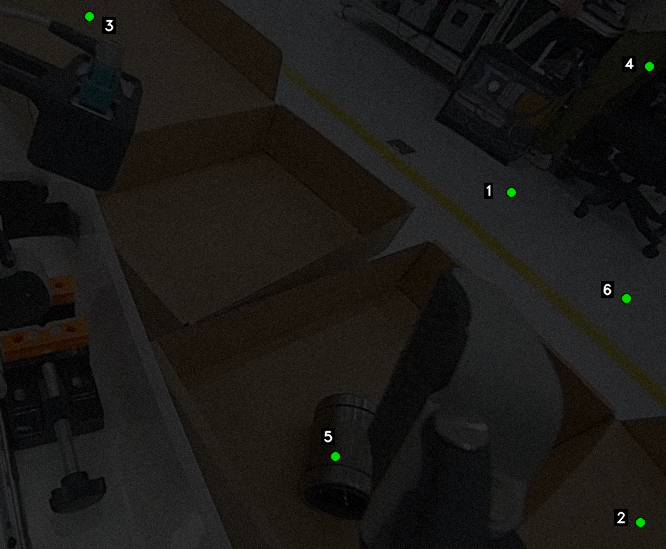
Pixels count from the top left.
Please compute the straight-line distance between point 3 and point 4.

269 cm

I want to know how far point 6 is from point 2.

229 cm

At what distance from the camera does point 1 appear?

271 cm

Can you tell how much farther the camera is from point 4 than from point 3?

199 cm

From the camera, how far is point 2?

39 cm

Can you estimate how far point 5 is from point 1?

258 cm

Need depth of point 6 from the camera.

243 cm

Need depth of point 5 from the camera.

33 cm

